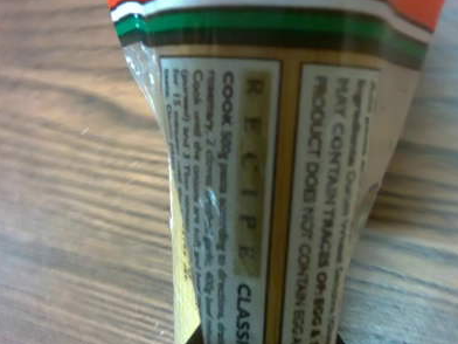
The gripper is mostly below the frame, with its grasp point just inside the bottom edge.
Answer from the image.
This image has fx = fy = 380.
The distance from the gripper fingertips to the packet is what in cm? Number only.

6.7

